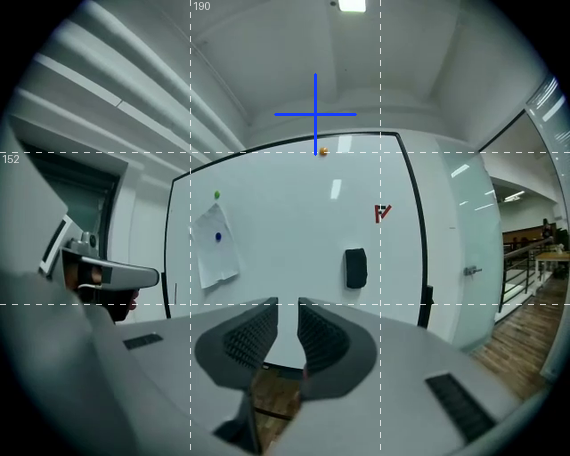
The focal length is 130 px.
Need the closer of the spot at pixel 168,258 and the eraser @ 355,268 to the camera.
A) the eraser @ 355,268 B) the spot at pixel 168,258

A

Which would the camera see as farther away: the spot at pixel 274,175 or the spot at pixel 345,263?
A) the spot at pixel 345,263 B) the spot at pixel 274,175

B

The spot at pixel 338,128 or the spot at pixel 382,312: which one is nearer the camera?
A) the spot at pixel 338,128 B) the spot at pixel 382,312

B

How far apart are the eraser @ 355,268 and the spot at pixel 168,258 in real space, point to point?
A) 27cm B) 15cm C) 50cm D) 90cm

D

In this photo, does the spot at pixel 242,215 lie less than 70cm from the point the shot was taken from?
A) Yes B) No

A

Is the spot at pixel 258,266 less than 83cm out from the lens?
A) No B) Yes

B

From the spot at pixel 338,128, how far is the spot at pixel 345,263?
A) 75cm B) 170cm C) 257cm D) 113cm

B

